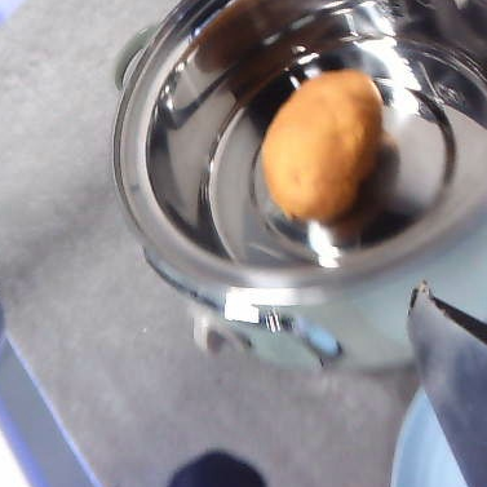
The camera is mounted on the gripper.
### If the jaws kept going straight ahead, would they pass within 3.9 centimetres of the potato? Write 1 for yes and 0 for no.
0

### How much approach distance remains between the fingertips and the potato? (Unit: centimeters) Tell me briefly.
The potato: 19.4 centimetres.

